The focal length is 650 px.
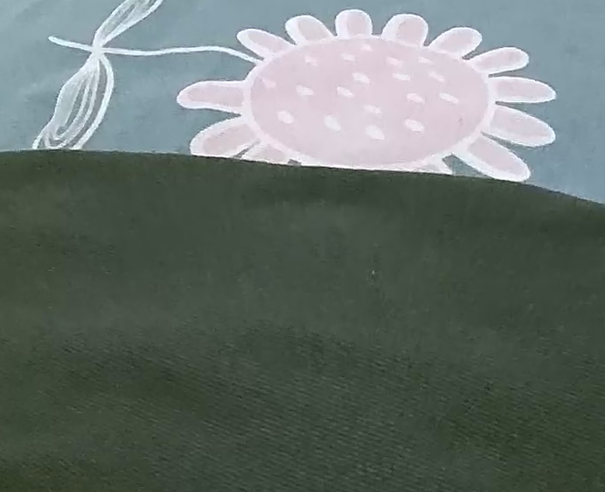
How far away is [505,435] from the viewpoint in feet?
0.465

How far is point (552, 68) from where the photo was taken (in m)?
0.249

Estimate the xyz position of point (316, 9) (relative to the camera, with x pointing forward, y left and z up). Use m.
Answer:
(0.301, -0.003, 0.115)

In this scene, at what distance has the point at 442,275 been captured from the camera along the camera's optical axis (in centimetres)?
17.4

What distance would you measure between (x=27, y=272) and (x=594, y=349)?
0.580 feet

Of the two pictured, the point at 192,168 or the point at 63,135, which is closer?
the point at 192,168

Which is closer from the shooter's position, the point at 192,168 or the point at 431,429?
the point at 431,429

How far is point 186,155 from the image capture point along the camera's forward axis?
8.91 inches

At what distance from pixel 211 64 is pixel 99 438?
0.176m

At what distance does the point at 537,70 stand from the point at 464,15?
54mm

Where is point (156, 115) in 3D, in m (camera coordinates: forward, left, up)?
(0.261, 0.060, 0.054)

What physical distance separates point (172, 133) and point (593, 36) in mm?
184

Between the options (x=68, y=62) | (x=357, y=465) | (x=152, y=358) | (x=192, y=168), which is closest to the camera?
(x=357, y=465)

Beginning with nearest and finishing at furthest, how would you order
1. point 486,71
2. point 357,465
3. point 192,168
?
1. point 357,465
2. point 192,168
3. point 486,71

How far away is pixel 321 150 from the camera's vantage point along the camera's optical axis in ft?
0.755

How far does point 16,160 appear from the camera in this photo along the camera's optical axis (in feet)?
0.820

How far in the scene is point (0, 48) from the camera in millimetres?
344

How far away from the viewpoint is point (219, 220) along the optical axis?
20.2 centimetres

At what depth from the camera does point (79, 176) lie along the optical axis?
23.2 cm

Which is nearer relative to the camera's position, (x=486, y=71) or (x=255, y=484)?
(x=255, y=484)

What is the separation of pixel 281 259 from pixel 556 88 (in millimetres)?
134

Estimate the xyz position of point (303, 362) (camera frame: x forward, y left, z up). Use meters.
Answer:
(0.164, 0.000, -0.029)

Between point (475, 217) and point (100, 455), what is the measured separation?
12.2cm
